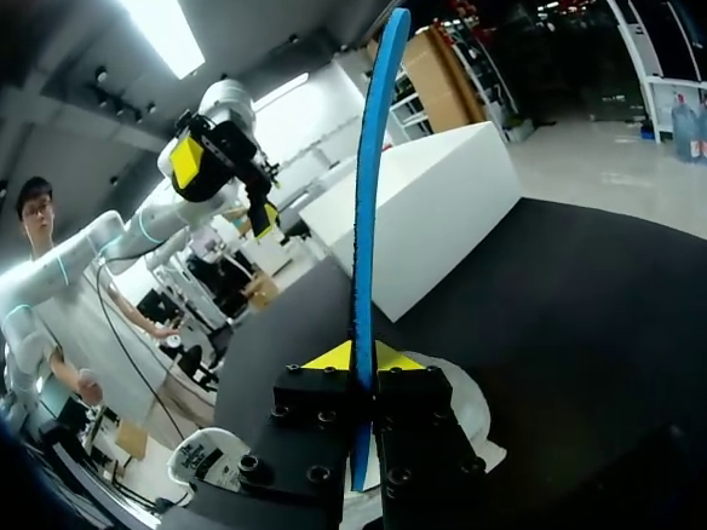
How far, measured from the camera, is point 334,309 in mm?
461

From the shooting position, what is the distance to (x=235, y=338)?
64.1cm

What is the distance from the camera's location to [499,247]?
316mm

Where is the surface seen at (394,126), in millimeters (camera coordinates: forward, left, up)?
(4188, -727, 2543)

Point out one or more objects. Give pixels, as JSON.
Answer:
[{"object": "shoe", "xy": [461, 403]}]

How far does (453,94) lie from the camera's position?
2395 millimetres

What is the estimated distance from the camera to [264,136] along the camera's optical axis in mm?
3854

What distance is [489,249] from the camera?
32.4cm

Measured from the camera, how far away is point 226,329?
1770 mm

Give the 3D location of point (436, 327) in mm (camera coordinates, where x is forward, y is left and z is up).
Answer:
(286, -97, -74)

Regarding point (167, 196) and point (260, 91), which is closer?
point (167, 196)

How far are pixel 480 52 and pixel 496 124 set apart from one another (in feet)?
3.15

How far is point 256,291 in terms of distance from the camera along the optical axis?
2.75m

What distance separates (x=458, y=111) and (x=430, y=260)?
3.10m

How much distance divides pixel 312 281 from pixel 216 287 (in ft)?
12.54

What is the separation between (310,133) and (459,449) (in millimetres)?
4684

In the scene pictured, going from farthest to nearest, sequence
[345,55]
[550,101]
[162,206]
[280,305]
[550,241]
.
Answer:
1. [345,55]
2. [550,101]
3. [280,305]
4. [162,206]
5. [550,241]

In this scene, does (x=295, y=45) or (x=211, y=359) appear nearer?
(x=211, y=359)
